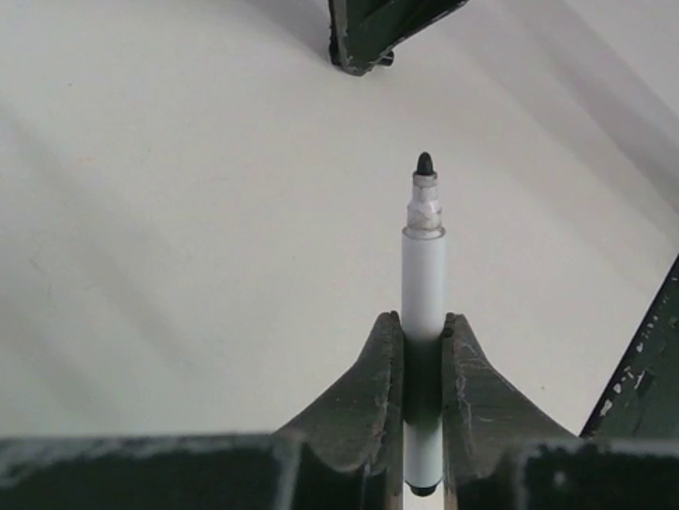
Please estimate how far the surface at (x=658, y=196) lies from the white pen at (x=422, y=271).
33.1cm

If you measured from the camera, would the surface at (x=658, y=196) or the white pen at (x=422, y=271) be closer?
The white pen at (x=422, y=271)

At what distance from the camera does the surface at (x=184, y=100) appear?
27.5cm

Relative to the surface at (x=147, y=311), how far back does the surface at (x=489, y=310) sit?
5.5cm

